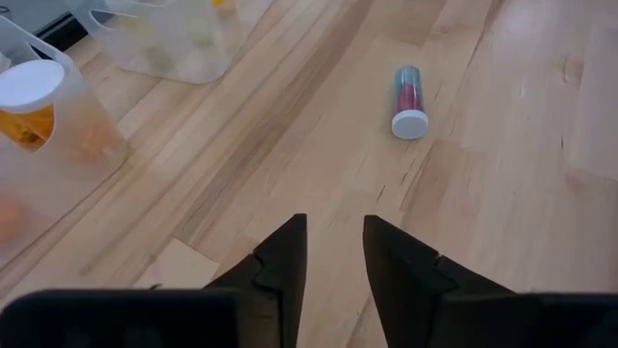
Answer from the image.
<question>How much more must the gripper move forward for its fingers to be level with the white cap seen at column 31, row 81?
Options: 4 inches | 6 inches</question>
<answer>4 inches</answer>
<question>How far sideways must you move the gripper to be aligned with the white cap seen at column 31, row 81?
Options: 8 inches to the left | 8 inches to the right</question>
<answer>8 inches to the left</answer>
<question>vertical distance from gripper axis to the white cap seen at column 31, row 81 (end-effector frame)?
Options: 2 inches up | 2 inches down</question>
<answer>2 inches up</answer>
